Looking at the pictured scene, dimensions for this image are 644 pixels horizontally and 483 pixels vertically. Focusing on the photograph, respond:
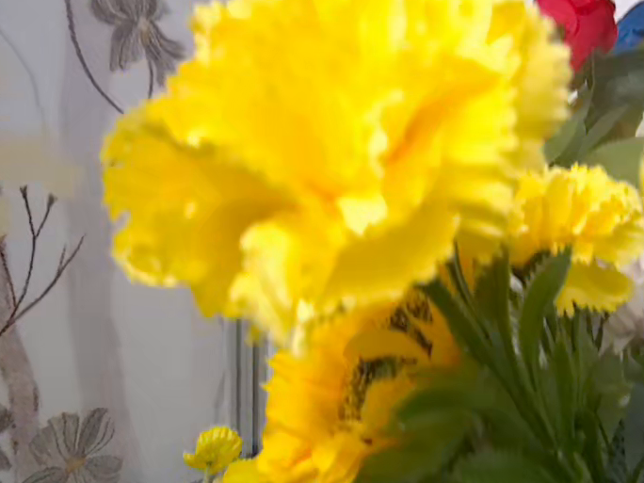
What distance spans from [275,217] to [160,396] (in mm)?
735

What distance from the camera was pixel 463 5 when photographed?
8.5cm

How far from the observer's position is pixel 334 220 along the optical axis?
0.264 ft

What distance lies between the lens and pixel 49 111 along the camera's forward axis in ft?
2.238

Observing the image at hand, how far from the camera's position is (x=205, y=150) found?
0.277ft

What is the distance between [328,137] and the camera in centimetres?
8.4

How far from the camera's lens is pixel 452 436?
149 mm

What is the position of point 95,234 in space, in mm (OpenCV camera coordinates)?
(-214, 1, 717)

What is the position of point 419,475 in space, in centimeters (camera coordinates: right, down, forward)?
(2.4, 5.3, 14.8)

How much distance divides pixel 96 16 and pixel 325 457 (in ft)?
2.069

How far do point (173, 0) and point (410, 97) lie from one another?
27.90 inches

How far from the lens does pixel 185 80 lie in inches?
3.56

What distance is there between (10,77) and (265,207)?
63.8cm

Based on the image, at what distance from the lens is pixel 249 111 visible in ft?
0.281

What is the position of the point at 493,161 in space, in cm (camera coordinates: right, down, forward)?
(2.1, -0.9, 7.8)

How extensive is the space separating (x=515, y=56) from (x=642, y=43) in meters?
0.347

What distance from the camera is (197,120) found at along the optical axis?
8.6 centimetres
